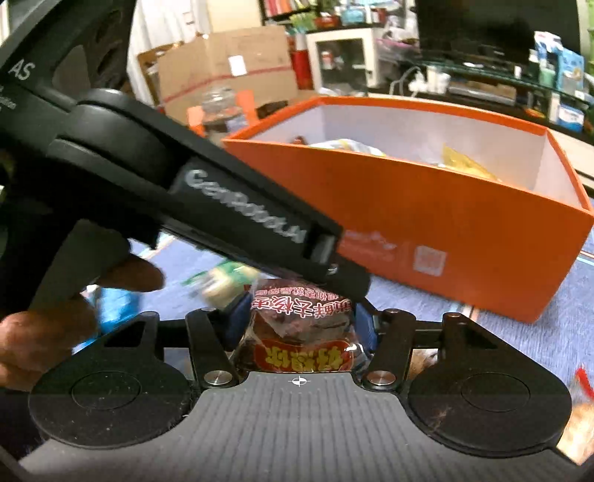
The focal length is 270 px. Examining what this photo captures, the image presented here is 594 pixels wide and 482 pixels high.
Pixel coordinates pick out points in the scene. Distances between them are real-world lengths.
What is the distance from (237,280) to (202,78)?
153.6 cm

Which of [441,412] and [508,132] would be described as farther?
[508,132]

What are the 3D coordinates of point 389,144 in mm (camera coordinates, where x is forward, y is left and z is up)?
(313, -104, 107)

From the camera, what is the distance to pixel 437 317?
177 mm

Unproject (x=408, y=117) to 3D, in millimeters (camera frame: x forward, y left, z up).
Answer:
(278, -118, 130)

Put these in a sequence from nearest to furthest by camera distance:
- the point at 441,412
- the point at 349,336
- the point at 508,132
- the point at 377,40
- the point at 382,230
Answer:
the point at 441,412, the point at 349,336, the point at 382,230, the point at 508,132, the point at 377,40

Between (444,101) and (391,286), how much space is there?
1.332 meters

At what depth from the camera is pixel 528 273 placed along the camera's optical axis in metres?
0.129

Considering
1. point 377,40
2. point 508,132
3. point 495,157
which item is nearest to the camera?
point 508,132

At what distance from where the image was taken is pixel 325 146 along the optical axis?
0.217m

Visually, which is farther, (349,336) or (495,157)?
(495,157)

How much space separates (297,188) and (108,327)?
7.88 inches

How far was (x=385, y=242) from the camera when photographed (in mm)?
186

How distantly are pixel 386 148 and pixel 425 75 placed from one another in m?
1.258

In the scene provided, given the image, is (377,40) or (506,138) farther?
(377,40)

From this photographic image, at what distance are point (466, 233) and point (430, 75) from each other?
1.403 m

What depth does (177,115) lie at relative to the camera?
4.692ft

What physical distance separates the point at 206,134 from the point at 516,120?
0.453 metres

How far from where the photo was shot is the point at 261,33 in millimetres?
1352

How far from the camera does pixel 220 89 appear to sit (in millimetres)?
417

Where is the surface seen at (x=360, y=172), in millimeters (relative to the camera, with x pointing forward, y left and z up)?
(164, -34, 37)

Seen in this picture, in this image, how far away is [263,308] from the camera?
0.115 metres

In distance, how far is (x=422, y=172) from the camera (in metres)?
0.139
